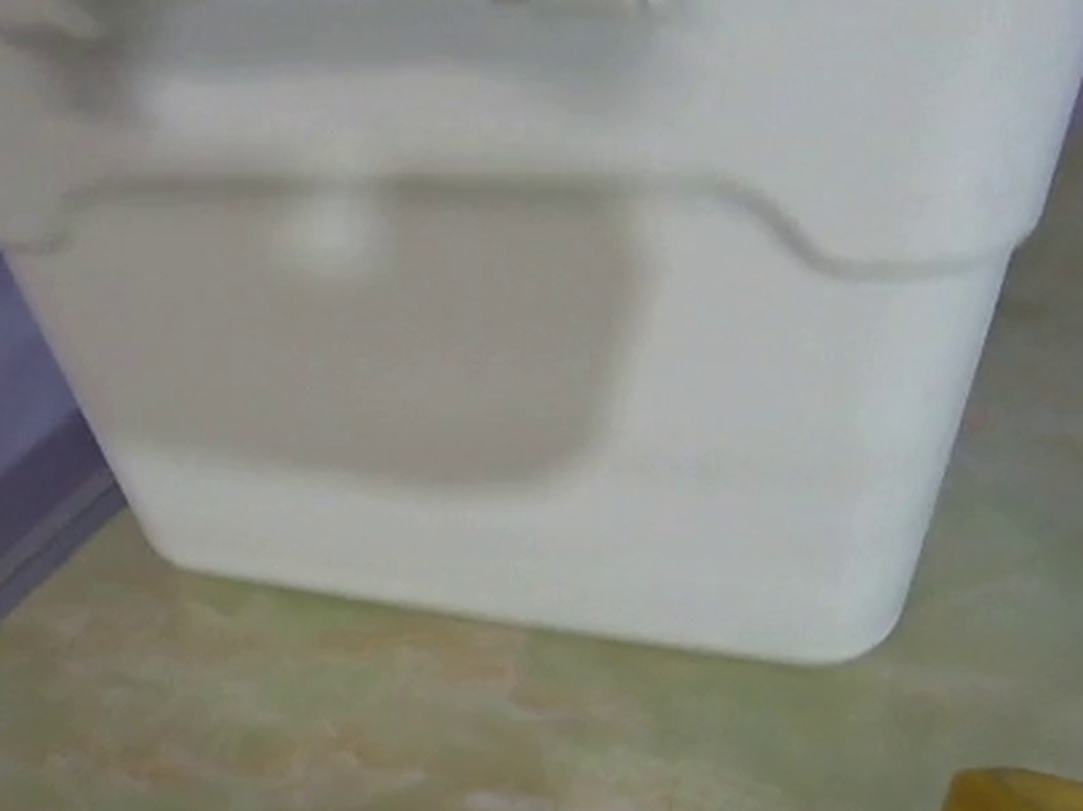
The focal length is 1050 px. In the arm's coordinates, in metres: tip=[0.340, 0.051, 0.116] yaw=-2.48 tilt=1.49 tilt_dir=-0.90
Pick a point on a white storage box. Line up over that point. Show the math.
White storage box: pixel (484, 262)
Where the gripper would land: below the picture
Gap right in the picture ≈ 0.011 m
Gap up in the picture ≈ 0.103 m
Picture right, in the arm's axes = (cos(yaw), sin(yaw)) = (cos(-2.48), sin(-2.48)) = (-0.789, -0.614)
Picture up, in the arm's axes = (-sin(yaw), cos(yaw)) = (0.614, -0.789)
Move = gap right × picture right + gap up × picture up = 0.011 × (-0.789, -0.614) + 0.103 × (0.614, -0.789) = (0.055, -0.088) m
Target = tip + move = (0.340, 0.051) + (0.055, -0.088) = (0.395, -0.037) m
Distance to move = √(0.055² + (-0.088)²) = 0.104 m
Lined up before moving (within 0.02 m)? 0.104 ≥ 0.02, so no
